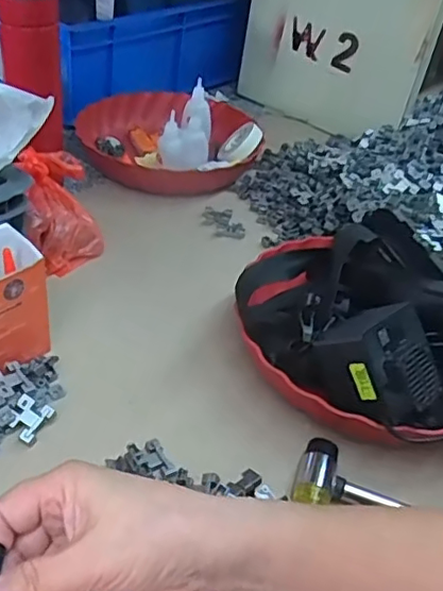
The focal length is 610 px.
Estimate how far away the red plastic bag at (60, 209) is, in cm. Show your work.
Edge pixels: (29, 146), (64, 275)
Physical size ≈ 13.8 cm
Size in the image = √((64 − 29)² + (275 − 146)²) = 134 px
Distance from the camera = focal length × physical size / size in the image = 610 × 13.8 / 134 = 62.8 cm
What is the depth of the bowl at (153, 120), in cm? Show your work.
Edge pixels: (78, 140), (264, 140)
Physical size ≈ 24.3 cm
Size in the image = 264 − 78 = 186 px
Distance from the camera = focal length × physical size / size in the image = 610 × 24.3 / 186 = 79.7 cm
